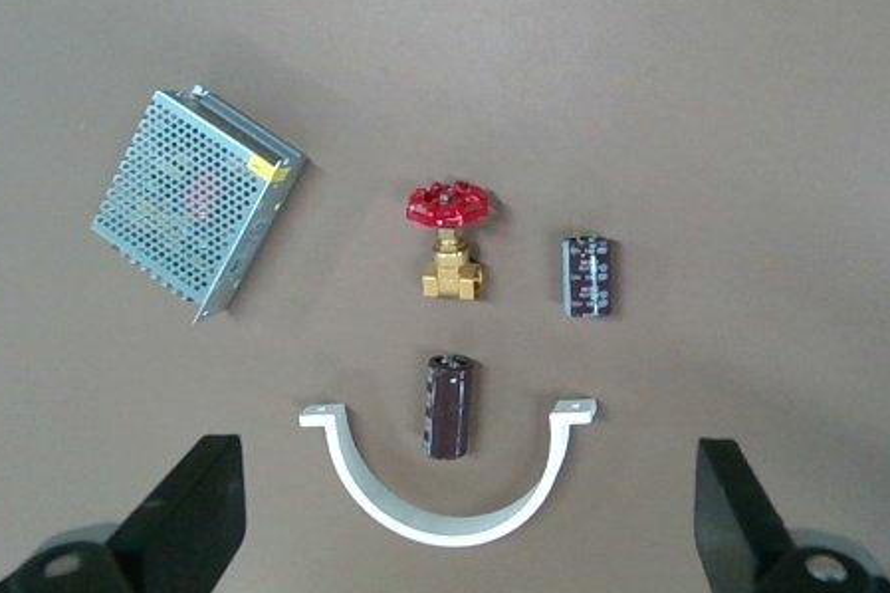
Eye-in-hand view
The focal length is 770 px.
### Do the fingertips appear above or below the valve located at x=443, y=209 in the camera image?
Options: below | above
below

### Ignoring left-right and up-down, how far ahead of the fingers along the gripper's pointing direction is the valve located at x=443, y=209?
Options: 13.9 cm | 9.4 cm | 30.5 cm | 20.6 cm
30.5 cm

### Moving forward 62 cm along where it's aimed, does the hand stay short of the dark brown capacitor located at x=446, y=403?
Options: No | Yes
No

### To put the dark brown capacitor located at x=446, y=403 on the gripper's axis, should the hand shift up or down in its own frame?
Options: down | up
down

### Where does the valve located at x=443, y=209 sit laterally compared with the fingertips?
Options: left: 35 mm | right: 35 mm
left: 35 mm

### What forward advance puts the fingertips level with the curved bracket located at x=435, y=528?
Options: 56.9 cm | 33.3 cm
33.3 cm

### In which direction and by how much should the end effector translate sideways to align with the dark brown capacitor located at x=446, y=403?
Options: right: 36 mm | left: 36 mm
left: 36 mm

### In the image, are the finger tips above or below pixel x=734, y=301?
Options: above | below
below

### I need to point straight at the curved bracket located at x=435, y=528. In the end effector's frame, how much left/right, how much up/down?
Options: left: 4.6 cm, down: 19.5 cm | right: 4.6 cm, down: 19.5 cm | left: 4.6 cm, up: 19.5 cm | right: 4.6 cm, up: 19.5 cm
left: 4.6 cm, down: 19.5 cm

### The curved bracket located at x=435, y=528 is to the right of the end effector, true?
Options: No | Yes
No

